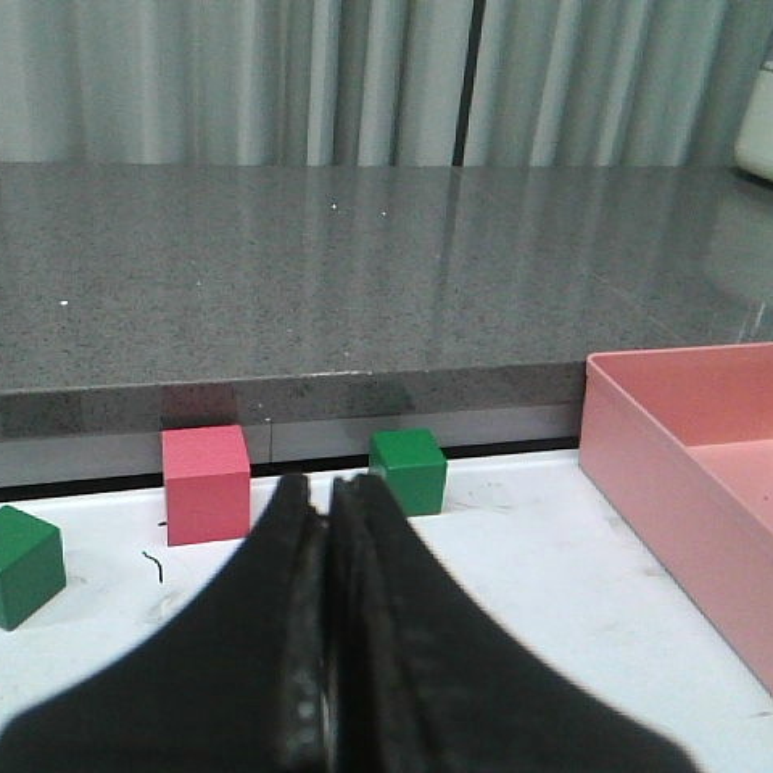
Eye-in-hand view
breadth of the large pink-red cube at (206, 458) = 6 centimeters
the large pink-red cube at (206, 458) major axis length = 8 centimeters
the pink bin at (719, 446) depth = 72 centimeters
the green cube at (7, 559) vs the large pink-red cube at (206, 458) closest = The green cube
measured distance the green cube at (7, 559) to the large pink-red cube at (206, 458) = 14 centimeters
